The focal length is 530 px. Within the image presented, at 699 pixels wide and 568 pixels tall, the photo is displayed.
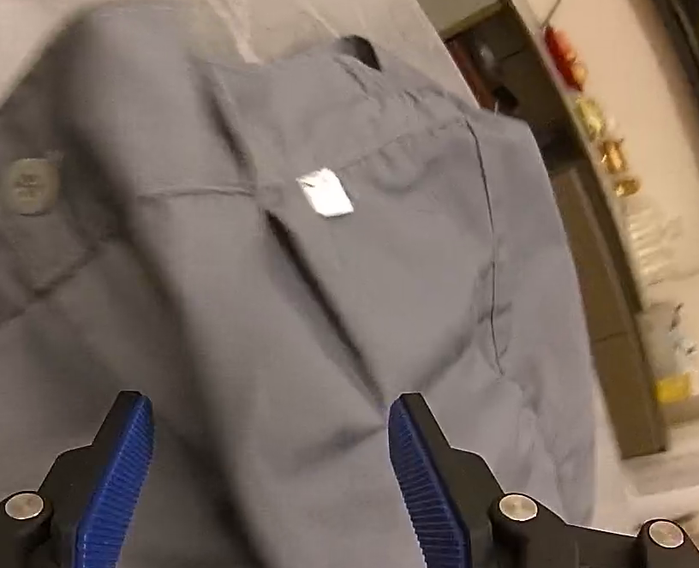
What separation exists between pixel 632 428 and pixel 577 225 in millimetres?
784

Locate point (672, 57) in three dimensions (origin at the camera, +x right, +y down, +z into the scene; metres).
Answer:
(1.069, -0.698, 1.376)

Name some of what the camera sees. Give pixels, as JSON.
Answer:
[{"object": "button", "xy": [28, 186]}, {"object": "small white label", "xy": [325, 194]}]

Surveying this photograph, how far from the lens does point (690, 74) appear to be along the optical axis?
4.275 feet

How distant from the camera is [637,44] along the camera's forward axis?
1413mm

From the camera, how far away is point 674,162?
153.0cm

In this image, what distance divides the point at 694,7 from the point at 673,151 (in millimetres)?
494

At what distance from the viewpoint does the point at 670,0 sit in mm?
1219

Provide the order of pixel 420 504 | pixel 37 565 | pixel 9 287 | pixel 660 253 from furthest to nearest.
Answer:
1. pixel 660 253
2. pixel 9 287
3. pixel 420 504
4. pixel 37 565

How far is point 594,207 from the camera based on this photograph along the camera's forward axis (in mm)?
1422

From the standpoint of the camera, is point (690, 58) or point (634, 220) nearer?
point (690, 58)

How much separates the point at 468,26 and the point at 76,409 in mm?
1492

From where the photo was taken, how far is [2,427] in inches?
5.22

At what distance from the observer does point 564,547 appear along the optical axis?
0.068 m

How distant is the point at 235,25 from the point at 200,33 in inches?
1.21

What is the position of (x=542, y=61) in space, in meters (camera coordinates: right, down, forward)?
(0.554, -0.603, 1.323)

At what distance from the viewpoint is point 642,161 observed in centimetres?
158.3

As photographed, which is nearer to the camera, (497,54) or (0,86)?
(0,86)
